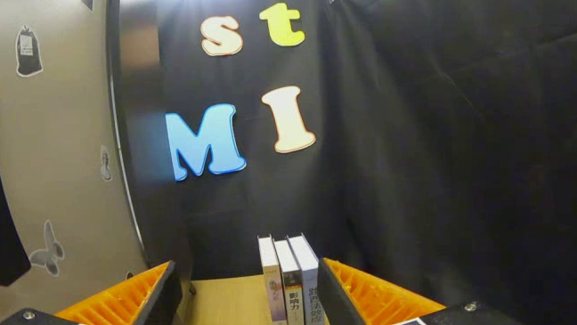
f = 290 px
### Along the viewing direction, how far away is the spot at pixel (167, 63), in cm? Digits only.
101.5

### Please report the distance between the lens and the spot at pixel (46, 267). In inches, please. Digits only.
5.7

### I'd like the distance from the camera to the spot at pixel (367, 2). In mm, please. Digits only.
901

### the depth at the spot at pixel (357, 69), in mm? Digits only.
995

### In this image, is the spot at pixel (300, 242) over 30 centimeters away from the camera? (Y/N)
Y.

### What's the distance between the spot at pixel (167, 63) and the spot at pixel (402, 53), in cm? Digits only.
88.2

